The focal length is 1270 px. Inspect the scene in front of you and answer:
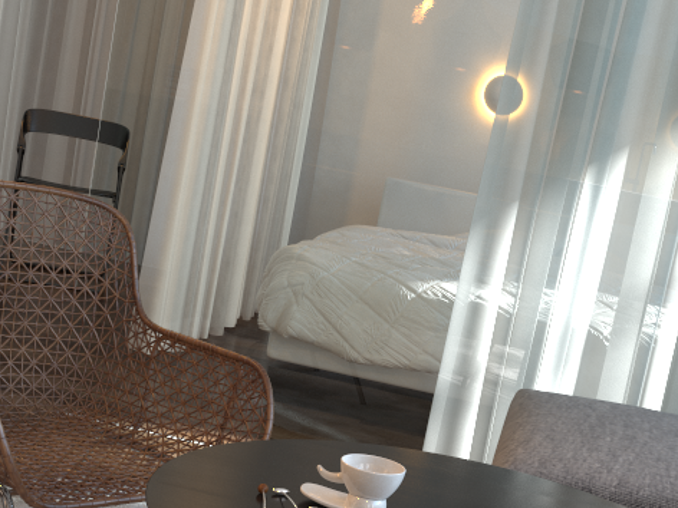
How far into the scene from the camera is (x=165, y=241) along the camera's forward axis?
3672 mm

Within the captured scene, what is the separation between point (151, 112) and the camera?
12.0 ft

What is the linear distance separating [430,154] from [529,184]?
0.93 ft

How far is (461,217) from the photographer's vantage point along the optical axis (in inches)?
138

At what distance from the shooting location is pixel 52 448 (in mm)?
2747

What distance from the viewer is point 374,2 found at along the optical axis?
138 inches

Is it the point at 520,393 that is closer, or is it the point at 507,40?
the point at 520,393

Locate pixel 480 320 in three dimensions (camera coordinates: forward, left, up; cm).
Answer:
(352, -39, -19)

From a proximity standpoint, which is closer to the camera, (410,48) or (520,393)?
(520,393)

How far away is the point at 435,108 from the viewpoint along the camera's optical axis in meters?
3.50

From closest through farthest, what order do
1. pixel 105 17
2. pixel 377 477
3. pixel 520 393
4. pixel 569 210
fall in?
1. pixel 377 477
2. pixel 520 393
3. pixel 569 210
4. pixel 105 17

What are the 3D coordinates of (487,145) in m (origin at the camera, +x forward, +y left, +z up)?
(3.48, -0.41, 0.29)

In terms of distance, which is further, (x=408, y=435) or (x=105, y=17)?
(x=105, y=17)

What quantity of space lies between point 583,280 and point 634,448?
2.91ft

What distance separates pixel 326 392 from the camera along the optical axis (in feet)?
11.9

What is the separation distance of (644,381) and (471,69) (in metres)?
0.97

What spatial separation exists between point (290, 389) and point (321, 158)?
0.66 m

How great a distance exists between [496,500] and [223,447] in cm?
43

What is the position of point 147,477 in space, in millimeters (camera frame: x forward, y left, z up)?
(2643, 399, -466)

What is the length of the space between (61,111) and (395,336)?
3741 millimetres

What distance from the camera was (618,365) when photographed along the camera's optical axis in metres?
3.45

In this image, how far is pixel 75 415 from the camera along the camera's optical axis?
298cm

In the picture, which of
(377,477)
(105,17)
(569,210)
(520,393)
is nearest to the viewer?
(377,477)
